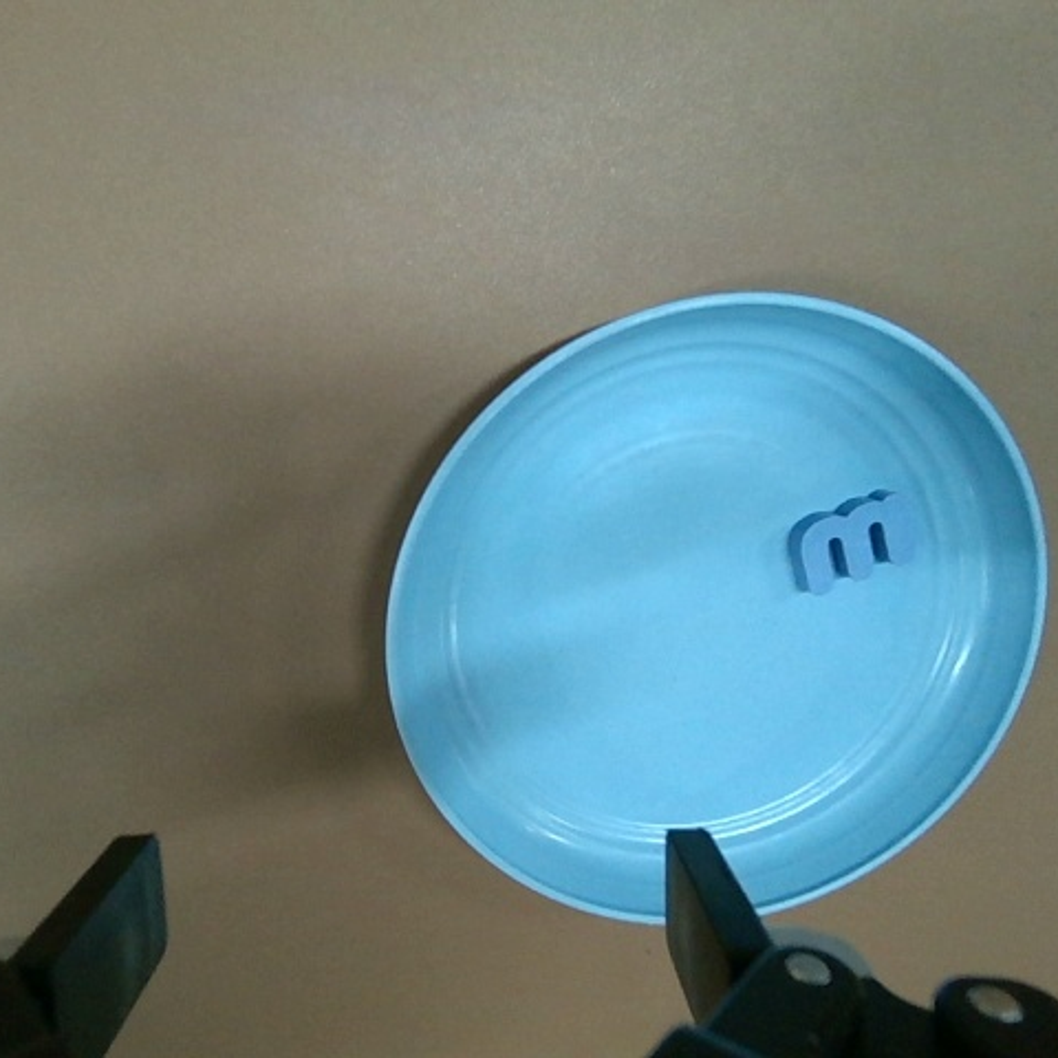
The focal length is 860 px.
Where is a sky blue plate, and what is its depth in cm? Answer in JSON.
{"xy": [642, 726], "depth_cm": 27.6}
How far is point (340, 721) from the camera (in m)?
0.272
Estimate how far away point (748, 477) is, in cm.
25.8
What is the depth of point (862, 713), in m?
0.279
